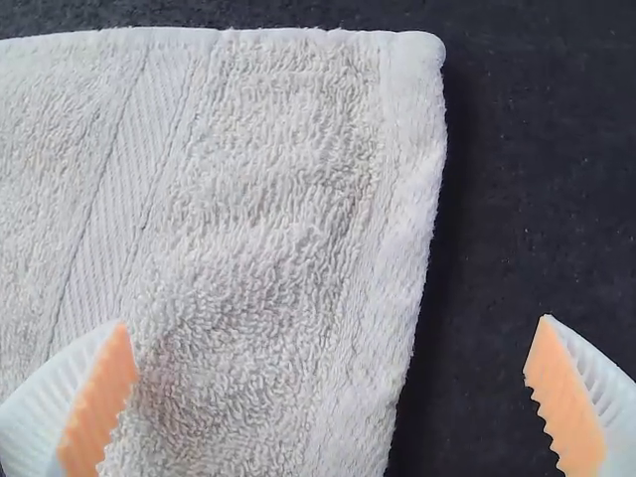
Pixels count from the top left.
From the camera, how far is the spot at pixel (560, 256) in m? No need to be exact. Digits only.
0.12
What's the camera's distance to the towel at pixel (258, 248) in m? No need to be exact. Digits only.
0.12
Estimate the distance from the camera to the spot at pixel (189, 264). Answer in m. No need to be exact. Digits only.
0.12
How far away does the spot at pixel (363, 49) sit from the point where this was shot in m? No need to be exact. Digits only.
0.14
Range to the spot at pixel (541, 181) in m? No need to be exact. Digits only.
0.13
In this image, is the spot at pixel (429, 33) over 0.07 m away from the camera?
yes
